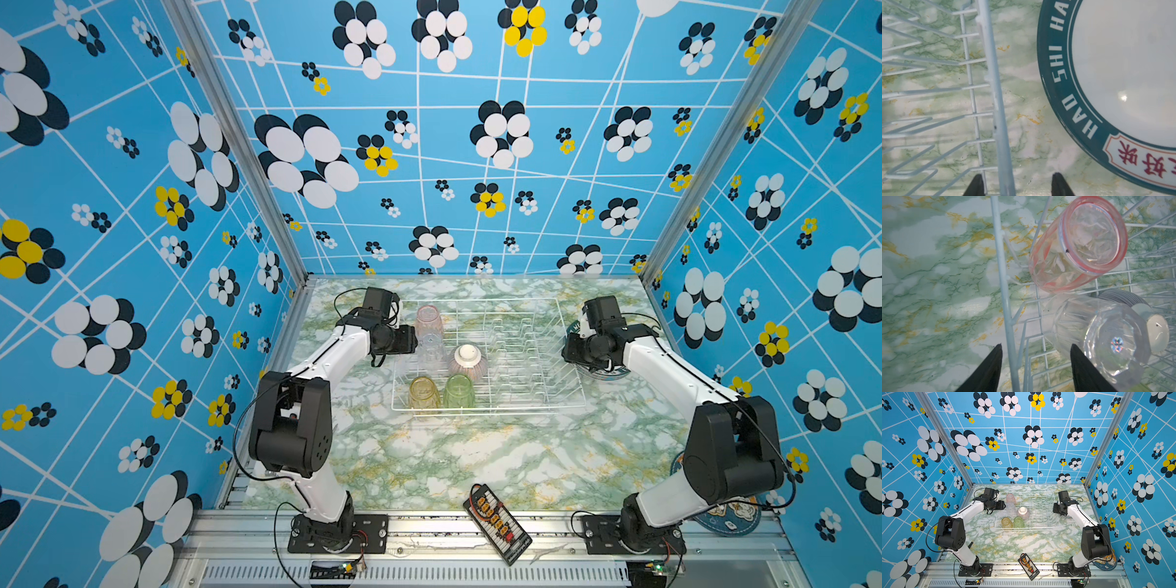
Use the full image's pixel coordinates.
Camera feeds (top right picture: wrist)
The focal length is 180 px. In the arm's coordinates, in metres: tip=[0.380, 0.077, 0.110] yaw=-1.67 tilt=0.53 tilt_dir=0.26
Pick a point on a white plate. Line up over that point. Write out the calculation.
White plate: pixel (1161, 50)
Going straight down, the gripper lands at: (1015, 182)
Gap right in the image ≈ 0.106 m
Gap up in the image ≈ 0.075 m
Image right, in the arm's axes = (cos(yaw), sin(yaw)) = (cos(-1.67), sin(-1.67)) = (-0.099, -0.995)
Image up, in the arm's axes = (-sin(yaw), cos(yaw)) = (0.995, -0.099)
Move = gap right · image right + gap up · image up = 0.106 · (-0.099, -0.995) + 0.075 · (0.995, -0.099) = (0.064, -0.113) m
Target = tip + move = (0.380, 0.077) + (0.064, -0.113) = (0.444, -0.036) m
Distance to move = √(0.064² + (-0.113)²) = 0.130 m
Lined up to begin with (within 0.02 m)? 0.130 ≥ 0.02, so no
